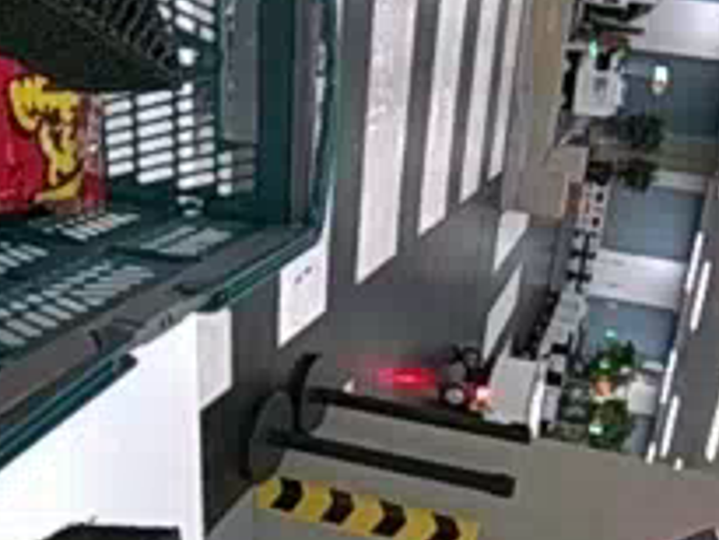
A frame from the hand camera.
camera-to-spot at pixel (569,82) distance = 8.7 metres
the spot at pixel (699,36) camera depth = 12.8 metres
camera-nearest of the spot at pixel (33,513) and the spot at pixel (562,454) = the spot at pixel (33,513)
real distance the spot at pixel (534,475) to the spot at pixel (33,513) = 2.6 metres
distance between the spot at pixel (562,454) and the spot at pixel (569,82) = 6.7 metres
